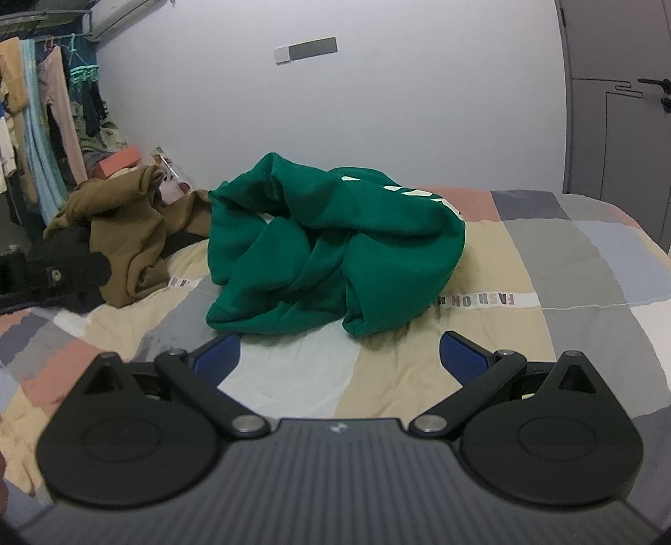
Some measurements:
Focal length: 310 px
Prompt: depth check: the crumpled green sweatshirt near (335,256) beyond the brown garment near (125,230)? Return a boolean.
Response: false

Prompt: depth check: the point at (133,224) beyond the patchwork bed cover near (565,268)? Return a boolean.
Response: true

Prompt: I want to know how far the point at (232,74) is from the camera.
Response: approximately 152.7 centimetres

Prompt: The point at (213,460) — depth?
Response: approximately 4.4 centimetres

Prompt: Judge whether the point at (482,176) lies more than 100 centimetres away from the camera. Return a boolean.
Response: true

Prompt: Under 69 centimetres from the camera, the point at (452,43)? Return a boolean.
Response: false

